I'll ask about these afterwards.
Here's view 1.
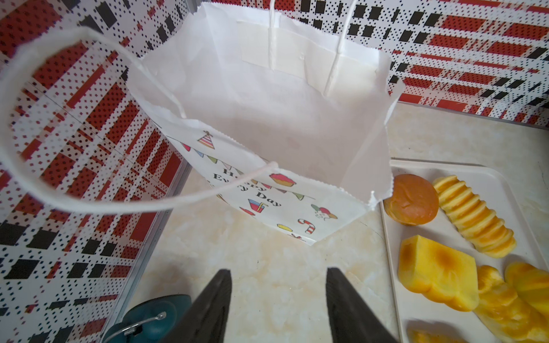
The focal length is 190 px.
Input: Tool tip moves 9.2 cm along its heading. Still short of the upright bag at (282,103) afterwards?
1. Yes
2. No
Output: 1
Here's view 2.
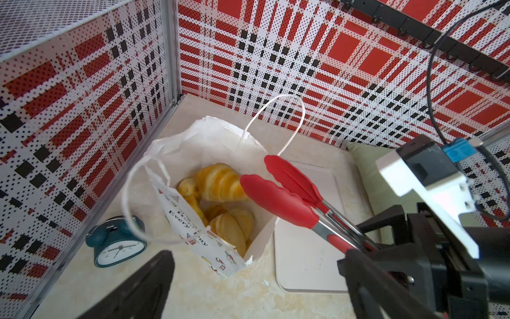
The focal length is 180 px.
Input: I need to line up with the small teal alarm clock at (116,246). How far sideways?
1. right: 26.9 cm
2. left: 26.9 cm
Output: 2
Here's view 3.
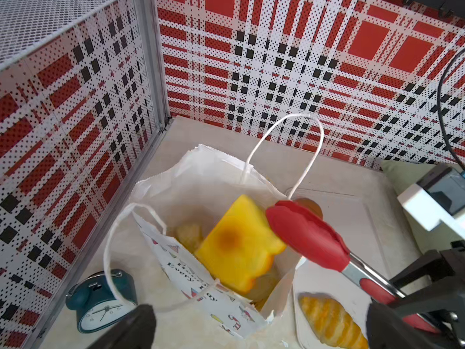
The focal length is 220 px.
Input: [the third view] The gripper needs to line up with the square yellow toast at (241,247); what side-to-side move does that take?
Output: Left: 2.0 cm.
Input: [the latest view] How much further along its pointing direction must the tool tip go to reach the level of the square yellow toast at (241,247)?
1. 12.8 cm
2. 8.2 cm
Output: 1
